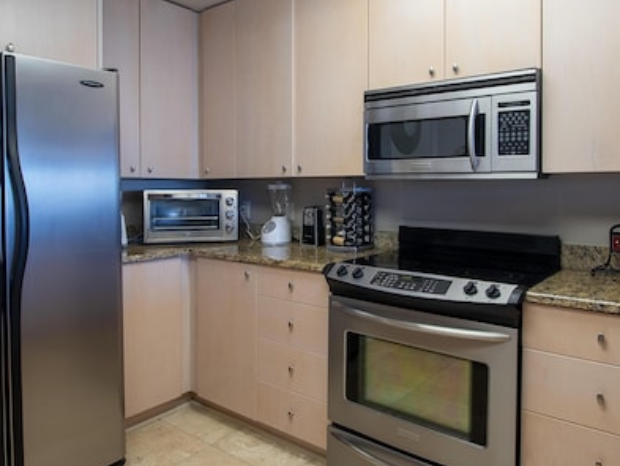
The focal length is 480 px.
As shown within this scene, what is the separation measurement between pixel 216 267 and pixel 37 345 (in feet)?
3.12

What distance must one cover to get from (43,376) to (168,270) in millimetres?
849

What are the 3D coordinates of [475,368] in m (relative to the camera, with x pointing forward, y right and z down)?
(1.73, 0.59, 0.48)

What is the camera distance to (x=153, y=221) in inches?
113

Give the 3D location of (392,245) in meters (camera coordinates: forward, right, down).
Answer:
(2.66, 0.46, 0.06)

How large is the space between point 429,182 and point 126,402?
195 centimetres

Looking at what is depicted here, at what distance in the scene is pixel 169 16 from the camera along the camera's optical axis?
2.98m

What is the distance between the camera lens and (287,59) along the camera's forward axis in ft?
8.56

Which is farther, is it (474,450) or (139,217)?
(139,217)

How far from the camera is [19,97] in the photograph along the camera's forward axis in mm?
1817

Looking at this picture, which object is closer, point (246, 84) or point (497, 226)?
point (497, 226)

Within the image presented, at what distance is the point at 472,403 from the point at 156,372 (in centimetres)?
172

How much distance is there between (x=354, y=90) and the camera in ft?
7.73

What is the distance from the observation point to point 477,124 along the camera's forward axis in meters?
1.93

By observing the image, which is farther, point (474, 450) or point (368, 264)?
point (368, 264)

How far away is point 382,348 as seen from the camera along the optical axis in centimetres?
201

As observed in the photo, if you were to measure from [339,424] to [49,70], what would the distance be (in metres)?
1.90

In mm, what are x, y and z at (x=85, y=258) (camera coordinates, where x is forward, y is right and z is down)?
(2038, -927, 99)

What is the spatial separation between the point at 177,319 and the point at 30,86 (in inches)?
56.8

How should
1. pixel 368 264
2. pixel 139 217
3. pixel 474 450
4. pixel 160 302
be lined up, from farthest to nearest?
pixel 139 217 > pixel 160 302 > pixel 368 264 > pixel 474 450

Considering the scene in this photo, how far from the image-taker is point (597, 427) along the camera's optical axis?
153 cm

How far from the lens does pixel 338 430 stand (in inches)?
85.5

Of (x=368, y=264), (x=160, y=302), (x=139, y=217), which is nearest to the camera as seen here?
(x=368, y=264)
